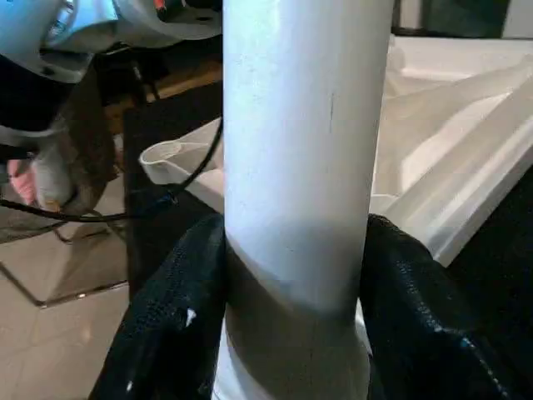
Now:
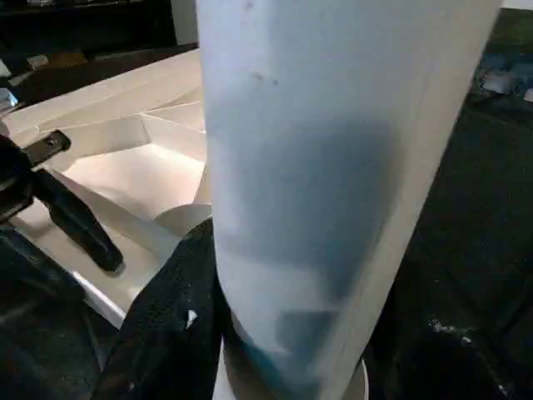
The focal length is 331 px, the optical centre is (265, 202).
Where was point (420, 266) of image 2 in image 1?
on the gripper
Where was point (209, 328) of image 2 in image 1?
on the gripper
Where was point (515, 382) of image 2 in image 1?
on the gripper
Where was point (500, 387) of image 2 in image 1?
on the gripper
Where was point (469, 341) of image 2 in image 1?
on the gripper
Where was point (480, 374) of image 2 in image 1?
on the gripper
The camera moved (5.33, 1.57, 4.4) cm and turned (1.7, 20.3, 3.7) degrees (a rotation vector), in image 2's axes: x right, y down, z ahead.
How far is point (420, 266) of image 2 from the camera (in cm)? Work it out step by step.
Same point in image 1: it moves with the camera, so can't triangulate
Estimated depth ~ 7.3 cm
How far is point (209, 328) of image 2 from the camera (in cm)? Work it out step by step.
Same point in image 1: it moves with the camera, so can't triangulate
Estimated depth ~ 6.5 cm
